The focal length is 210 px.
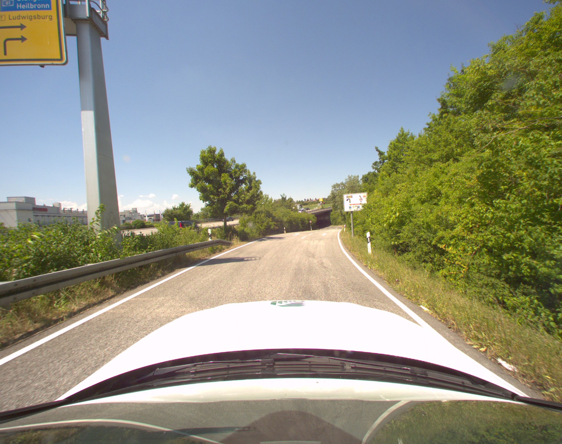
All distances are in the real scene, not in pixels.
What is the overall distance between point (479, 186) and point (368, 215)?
895 centimetres

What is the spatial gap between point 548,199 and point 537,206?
0.57 m

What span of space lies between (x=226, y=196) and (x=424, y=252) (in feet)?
41.0

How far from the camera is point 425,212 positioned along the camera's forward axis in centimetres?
630

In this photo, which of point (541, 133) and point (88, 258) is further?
point (88, 258)

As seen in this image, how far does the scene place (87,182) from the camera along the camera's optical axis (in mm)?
5548

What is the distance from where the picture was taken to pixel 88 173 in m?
5.61

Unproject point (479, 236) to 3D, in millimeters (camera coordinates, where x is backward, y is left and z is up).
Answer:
(-3704, -3435, -270)

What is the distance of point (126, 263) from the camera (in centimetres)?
515

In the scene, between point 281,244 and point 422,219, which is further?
point 281,244

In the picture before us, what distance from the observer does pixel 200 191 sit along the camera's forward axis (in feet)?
49.7

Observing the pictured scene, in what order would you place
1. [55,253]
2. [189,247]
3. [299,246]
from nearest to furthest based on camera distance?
[55,253] < [189,247] < [299,246]

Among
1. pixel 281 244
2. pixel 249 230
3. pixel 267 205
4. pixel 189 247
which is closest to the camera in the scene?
pixel 189 247

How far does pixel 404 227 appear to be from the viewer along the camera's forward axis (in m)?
7.36

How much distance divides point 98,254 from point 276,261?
5.08m

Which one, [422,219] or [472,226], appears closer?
[472,226]

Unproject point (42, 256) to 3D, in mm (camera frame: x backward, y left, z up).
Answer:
(-4132, 4771, -693)

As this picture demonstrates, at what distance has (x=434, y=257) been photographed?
543cm

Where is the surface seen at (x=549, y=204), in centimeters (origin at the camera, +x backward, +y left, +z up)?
(-328, -413, 24)

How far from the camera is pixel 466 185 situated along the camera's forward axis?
4.56 m

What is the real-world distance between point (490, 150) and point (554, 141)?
694mm

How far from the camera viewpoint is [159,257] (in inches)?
248

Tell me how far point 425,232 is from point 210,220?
235 ft
